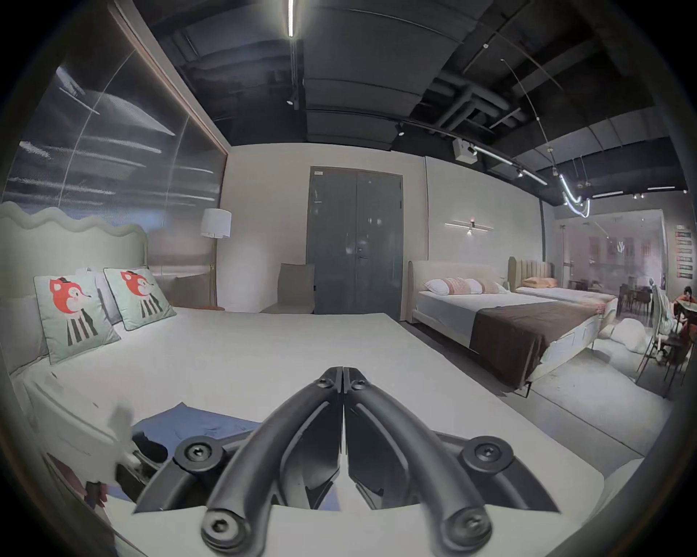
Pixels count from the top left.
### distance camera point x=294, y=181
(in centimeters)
275 cm

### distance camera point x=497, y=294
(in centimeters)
251 cm

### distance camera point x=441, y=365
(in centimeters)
63 cm

